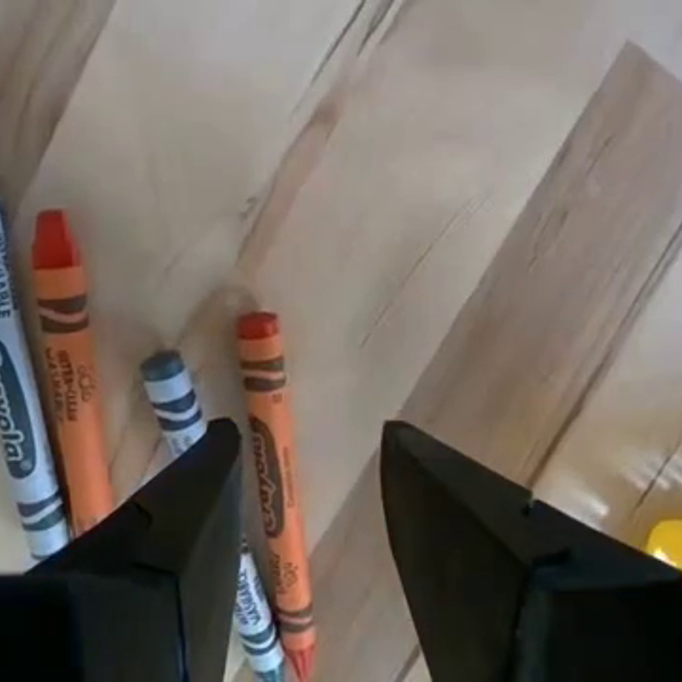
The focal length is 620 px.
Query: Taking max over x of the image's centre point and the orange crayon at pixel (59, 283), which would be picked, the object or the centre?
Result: The centre
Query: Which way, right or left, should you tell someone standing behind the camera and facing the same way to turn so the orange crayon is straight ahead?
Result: Left
